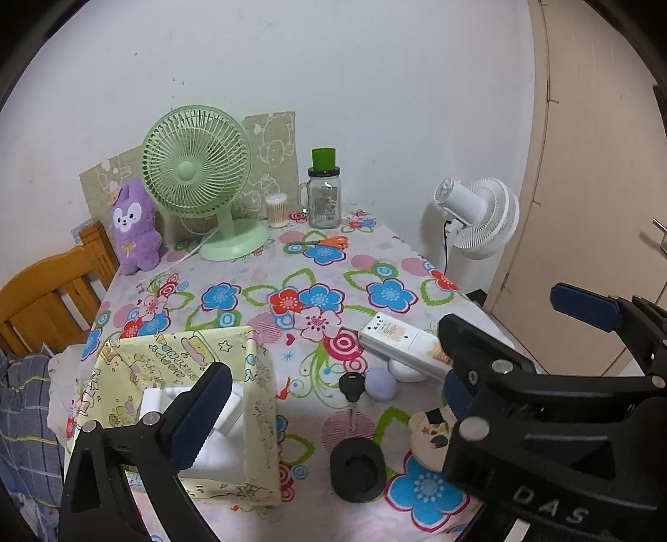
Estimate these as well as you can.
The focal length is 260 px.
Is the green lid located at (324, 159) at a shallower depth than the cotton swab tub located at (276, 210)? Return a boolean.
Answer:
True
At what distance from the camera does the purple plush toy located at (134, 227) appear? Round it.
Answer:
About 0.43 m.
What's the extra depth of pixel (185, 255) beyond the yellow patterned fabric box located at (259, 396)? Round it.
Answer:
About 0.34 m.
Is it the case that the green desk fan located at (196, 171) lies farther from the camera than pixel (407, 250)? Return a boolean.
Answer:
False
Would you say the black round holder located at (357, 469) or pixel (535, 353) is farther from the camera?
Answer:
Pixel (535, 353).
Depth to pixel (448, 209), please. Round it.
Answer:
About 0.70 m.
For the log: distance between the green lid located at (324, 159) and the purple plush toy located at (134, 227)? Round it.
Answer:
About 0.46 m.
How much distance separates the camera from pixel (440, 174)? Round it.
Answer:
About 0.78 m.
